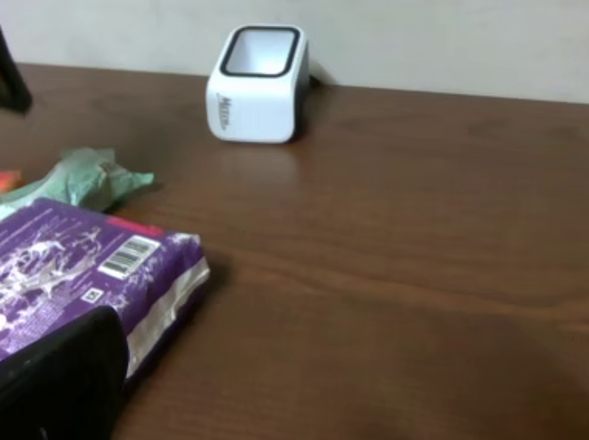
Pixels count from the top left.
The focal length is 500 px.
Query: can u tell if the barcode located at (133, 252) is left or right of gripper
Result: left
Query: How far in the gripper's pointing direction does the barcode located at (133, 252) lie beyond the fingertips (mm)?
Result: about 158 millimetres
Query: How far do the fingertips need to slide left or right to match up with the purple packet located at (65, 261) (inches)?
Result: left: 6 inches
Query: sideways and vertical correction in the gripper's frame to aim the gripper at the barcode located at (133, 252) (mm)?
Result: left: 129 millimetres, down: 91 millimetres
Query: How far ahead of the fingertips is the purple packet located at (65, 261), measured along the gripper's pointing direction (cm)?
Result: about 15 centimetres
